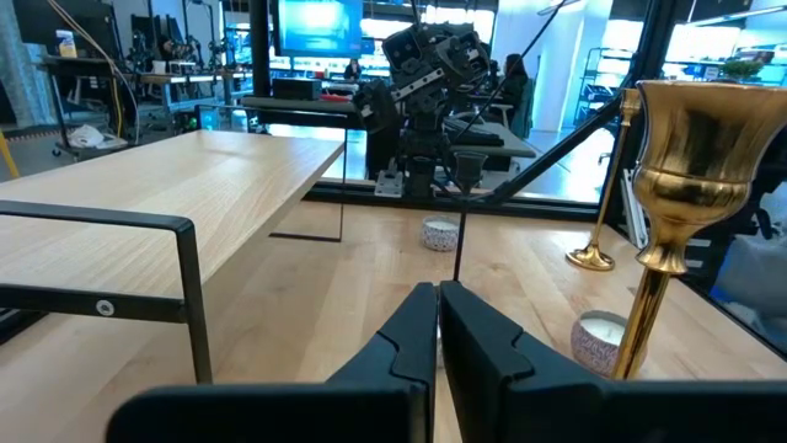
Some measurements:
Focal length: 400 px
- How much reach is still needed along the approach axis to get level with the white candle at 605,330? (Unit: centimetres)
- 22.4 cm.
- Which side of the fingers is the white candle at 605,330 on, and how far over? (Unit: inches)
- Right by 7.4 in.
